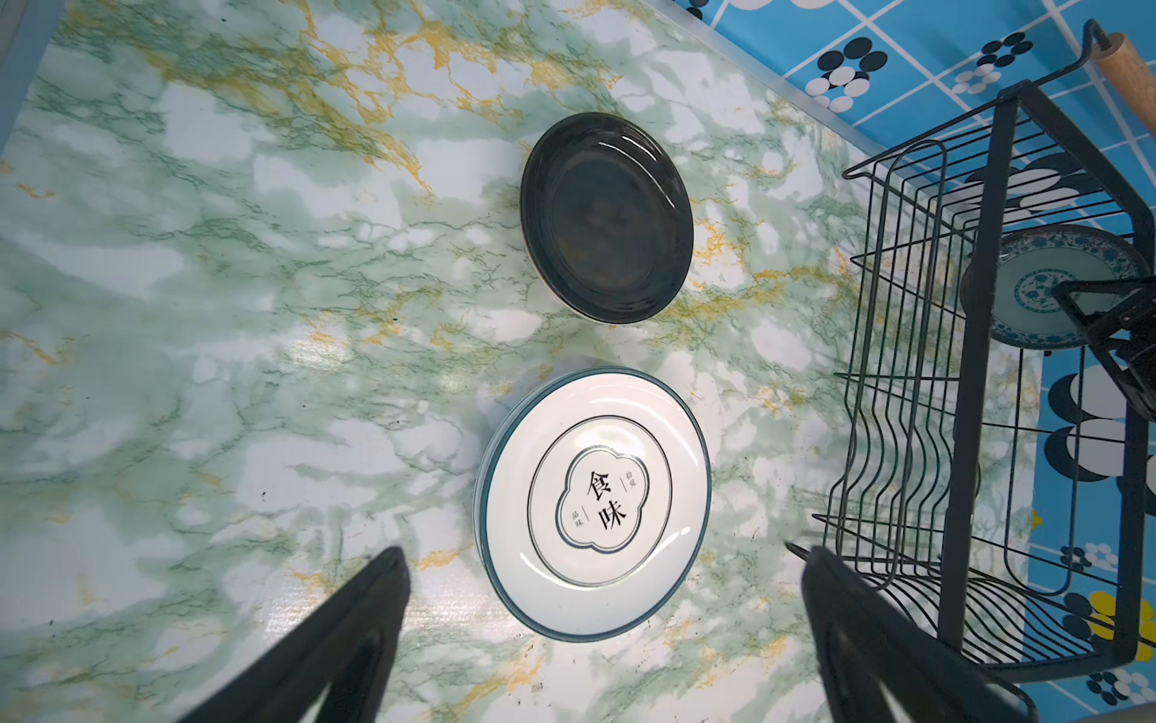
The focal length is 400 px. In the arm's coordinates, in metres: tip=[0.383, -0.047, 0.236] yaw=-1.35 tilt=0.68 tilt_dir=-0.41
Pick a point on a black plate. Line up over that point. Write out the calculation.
Black plate: pixel (607, 224)
Spot straight below the gripper: (468, 432)
Offset right in the picture ~ 0.102 m
Offset up in the picture ~ 0.152 m
Picture right, in the arm's axes = (cos(yaw), sin(yaw)) = (cos(-1.35), sin(-1.35)) = (0.219, -0.976)
Picture up, in the arm's axes = (-sin(yaw), cos(yaw)) = (0.976, 0.219)
Move = offset right * picture right + offset up * picture up = 0.102 * (0.219, -0.976) + 0.152 * (0.976, 0.219) = (0.171, -0.066) m
Goal = tip + move = (0.383, -0.047) + (0.171, -0.066) = (0.554, -0.113) m
Distance to move = sqrt(0.171**2 + (-0.066)**2) = 0.183 m
Lined up already (within 0.02 m)? 0.183 >= 0.02, so no
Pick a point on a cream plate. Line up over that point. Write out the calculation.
Cream plate: pixel (592, 500)
Spot straight below the gripper: (468, 432)
Offset right in the picture ~ 0.085 m
Offset up in the picture ~ -0.049 m
Picture right, in the arm's axes = (cos(yaw), sin(yaw)) = (cos(-1.35), sin(-1.35)) = (0.219, -0.976)
Picture up, in the arm's axes = (-sin(yaw), cos(yaw)) = (0.976, 0.219)
Move = offset right * picture right + offset up * picture up = 0.085 * (0.219, -0.976) + (-0.049) * (0.976, 0.219) = (-0.029, -0.094) m
Goal = tip + move = (0.383, -0.047) + (-0.029, -0.094) = (0.354, -0.141) m
Distance to move = sqrt((-0.029)**2 + (-0.094)**2) = 0.098 m
Lined up already (within 0.02 m)? 0.098 >= 0.02, so no
